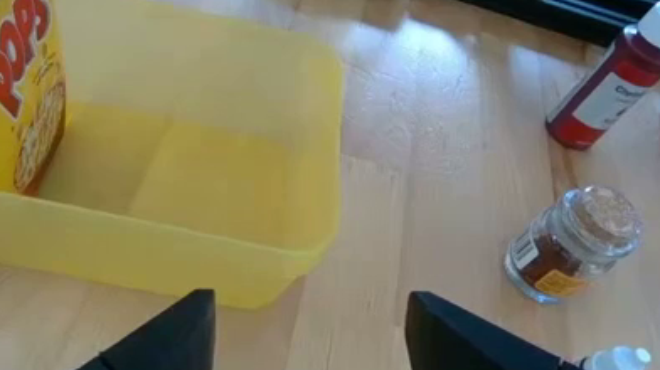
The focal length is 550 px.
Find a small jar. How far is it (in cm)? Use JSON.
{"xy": [581, 236], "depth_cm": 25.1}
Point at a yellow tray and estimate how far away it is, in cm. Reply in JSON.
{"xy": [189, 202], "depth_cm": 28.1}
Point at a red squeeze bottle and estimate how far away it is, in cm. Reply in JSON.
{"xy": [642, 56], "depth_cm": 30.5}
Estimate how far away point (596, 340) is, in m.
0.281
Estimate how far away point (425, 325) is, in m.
0.096
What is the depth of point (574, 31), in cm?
44.0
